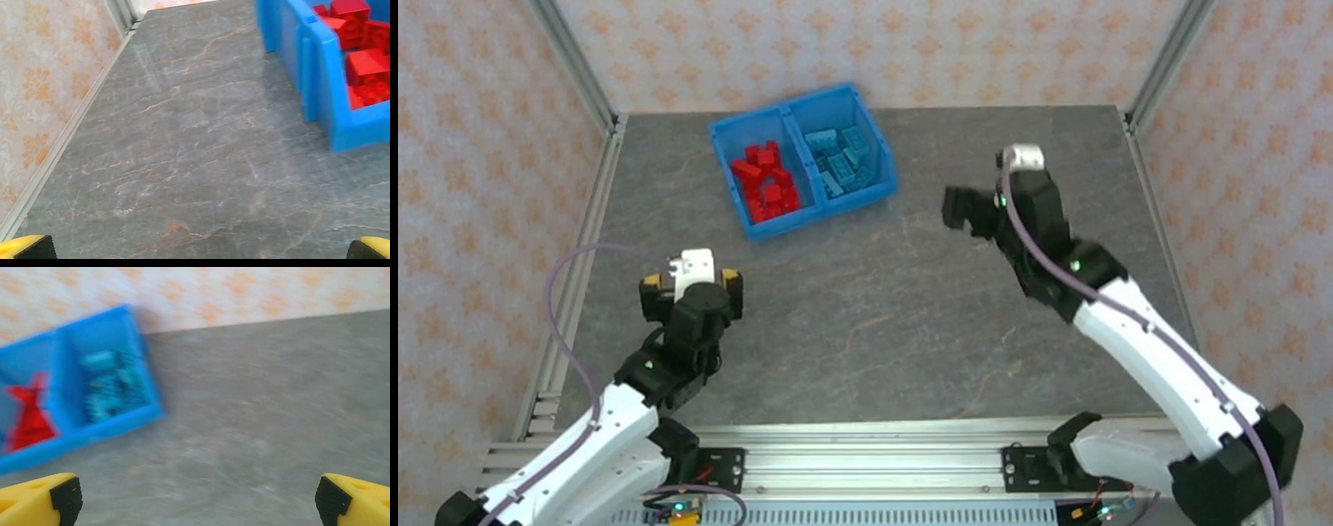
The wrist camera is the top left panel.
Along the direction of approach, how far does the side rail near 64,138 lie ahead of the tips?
About 11.3 inches
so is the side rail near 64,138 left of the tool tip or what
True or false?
True
